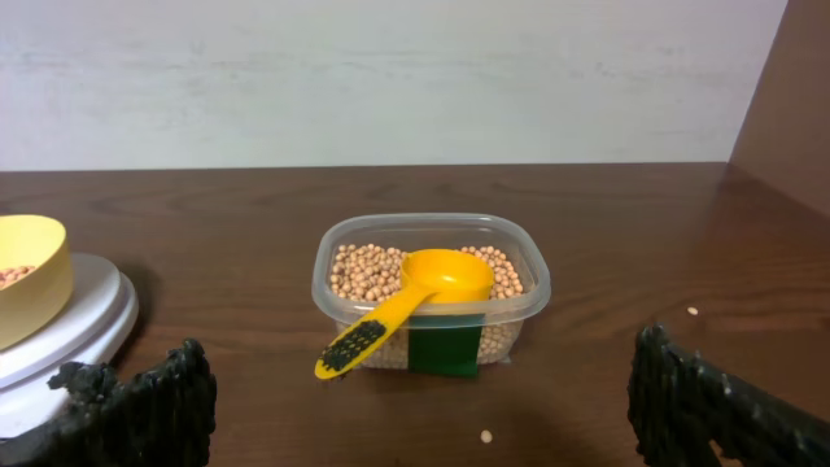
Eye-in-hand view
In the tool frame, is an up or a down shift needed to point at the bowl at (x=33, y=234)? Down
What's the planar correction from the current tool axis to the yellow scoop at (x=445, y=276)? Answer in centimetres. Right by 2.3 centimetres, down by 8.3 centimetres
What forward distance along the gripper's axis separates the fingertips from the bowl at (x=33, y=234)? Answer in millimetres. 210 millimetres
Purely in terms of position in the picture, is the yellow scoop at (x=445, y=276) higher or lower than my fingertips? Higher
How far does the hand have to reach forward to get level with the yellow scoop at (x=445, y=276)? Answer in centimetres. 18.8 centimetres
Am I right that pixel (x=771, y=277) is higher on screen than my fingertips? Yes
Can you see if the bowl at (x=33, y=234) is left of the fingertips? Yes
